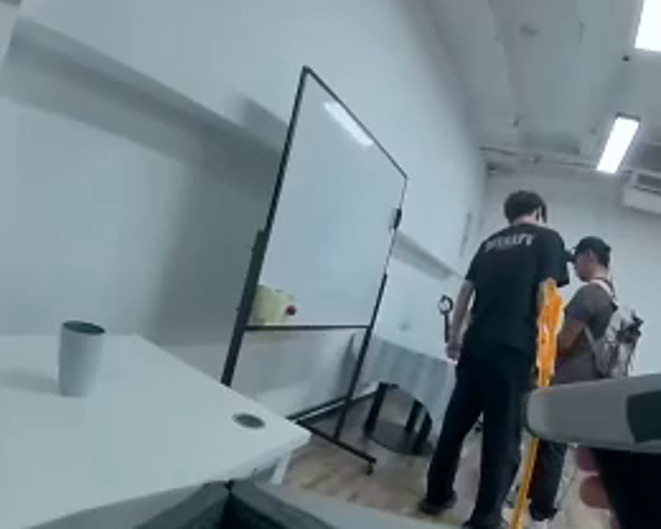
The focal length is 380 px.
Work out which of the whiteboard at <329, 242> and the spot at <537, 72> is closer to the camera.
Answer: Going with the whiteboard at <329, 242>.
